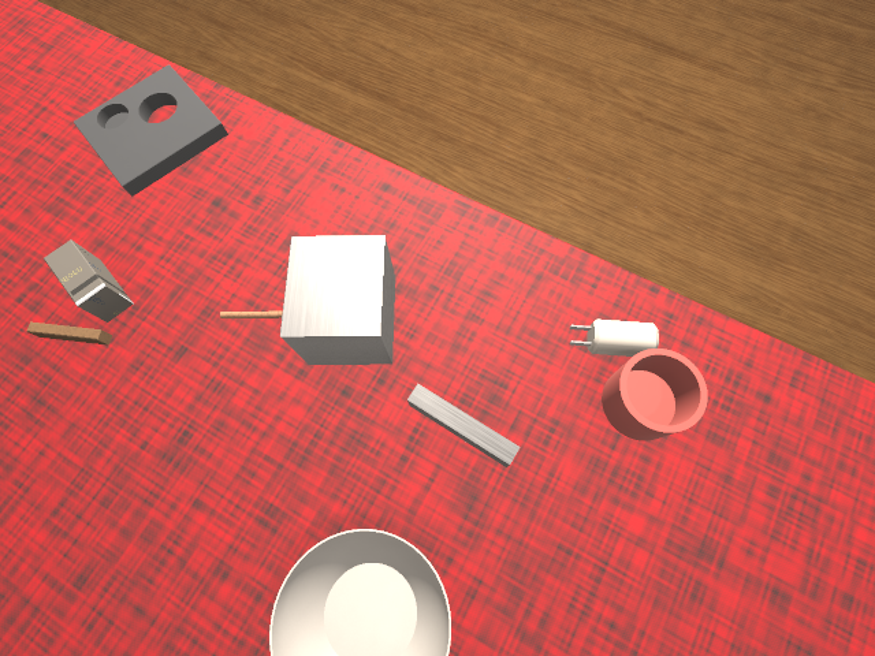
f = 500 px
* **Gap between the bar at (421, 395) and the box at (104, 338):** 250 millimeters
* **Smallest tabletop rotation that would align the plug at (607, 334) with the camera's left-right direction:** 5°
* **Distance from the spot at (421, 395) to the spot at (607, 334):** 143 millimeters
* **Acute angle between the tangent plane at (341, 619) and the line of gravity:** 90°
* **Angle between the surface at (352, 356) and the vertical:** 0°
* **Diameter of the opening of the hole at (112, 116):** 30 millimeters
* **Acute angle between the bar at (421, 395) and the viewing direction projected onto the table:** 53°
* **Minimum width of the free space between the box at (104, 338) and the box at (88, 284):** 10 millimeters
